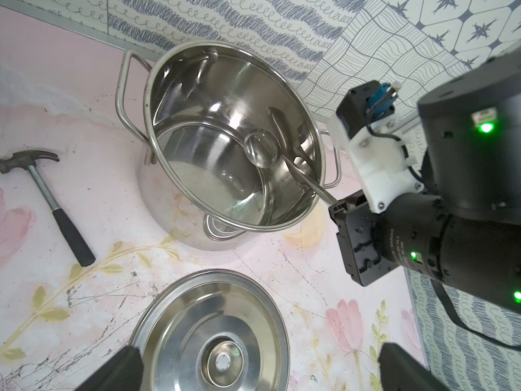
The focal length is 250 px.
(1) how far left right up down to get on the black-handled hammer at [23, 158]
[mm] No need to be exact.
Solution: 315 to the left and 3 up
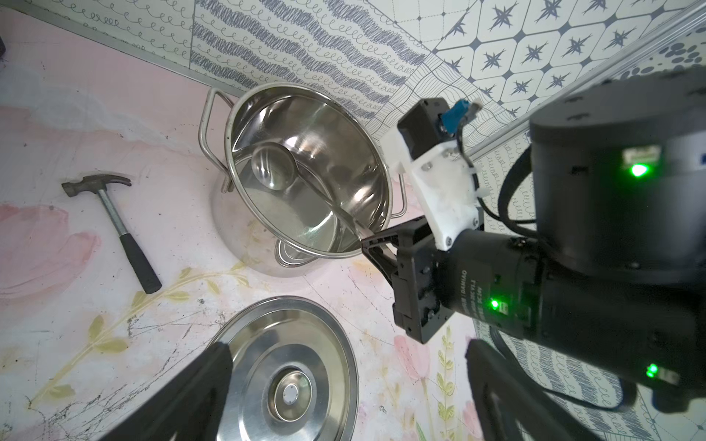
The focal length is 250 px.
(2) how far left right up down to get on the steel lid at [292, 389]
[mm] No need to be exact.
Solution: 82 to the left and 293 down
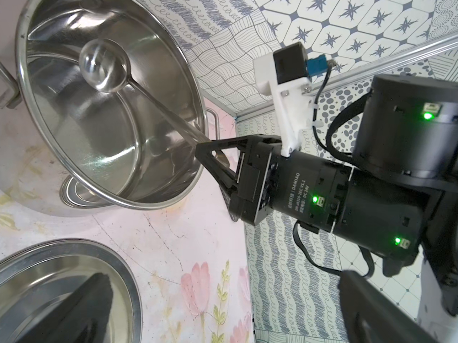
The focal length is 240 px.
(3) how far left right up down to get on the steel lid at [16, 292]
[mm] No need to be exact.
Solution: 242 to the left and 177 down
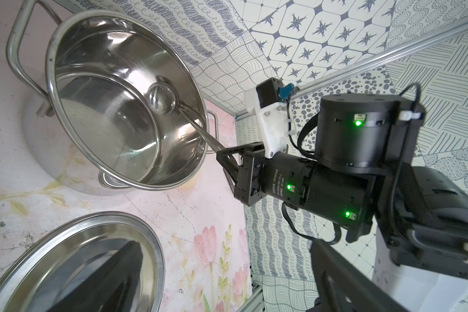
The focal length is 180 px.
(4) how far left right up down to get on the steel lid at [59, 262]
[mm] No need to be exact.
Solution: 254 to the left and 179 down
